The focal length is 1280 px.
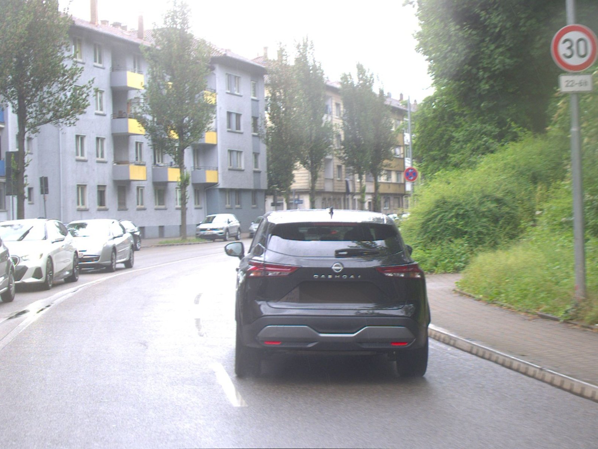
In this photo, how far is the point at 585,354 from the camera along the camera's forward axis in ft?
43.4

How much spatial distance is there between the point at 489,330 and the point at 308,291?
5.69 metres

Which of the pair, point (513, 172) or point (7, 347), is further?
point (513, 172)

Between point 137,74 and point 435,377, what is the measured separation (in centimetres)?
6464

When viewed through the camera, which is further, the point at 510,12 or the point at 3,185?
the point at 3,185

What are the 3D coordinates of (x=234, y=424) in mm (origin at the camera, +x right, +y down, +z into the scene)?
(-486, 1500, 9689)

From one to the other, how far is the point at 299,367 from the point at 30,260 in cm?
1628

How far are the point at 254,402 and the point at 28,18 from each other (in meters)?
32.7

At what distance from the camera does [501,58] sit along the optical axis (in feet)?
137

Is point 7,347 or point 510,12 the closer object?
point 7,347

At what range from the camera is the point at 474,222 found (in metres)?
29.6

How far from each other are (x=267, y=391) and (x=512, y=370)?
302cm

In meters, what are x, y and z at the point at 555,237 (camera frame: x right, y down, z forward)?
(4.65, 0.24, 23.29)

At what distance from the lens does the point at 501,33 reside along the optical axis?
139 ft

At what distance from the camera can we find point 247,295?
1113 cm

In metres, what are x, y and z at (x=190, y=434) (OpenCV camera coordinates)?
(-0.78, 1.50, 9.21)

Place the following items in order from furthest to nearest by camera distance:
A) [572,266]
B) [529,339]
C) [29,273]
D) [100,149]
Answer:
[100,149] → [29,273] → [572,266] → [529,339]

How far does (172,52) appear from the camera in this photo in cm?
7023

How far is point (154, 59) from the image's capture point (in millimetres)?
79323

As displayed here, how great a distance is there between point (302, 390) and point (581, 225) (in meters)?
14.6

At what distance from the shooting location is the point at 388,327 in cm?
1107

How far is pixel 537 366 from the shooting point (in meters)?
12.5

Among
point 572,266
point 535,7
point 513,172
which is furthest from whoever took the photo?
point 535,7
